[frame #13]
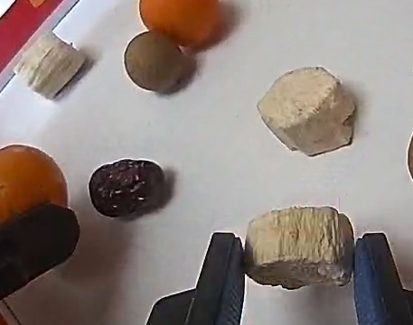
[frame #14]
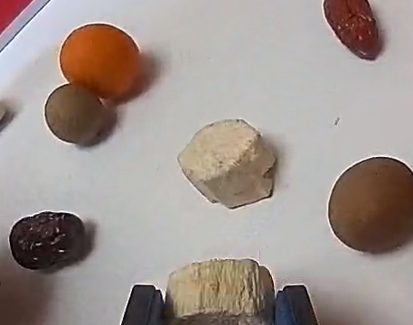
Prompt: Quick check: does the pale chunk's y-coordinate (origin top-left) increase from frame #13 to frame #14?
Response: Yes.

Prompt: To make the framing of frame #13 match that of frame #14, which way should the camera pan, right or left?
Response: Right.

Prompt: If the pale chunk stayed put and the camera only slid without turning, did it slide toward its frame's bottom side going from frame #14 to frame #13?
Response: Yes.

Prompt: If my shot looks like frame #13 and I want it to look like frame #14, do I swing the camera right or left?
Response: Right.

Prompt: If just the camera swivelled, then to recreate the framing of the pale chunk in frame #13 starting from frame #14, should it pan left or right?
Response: Left.

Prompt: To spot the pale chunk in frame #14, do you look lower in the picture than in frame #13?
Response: Yes.

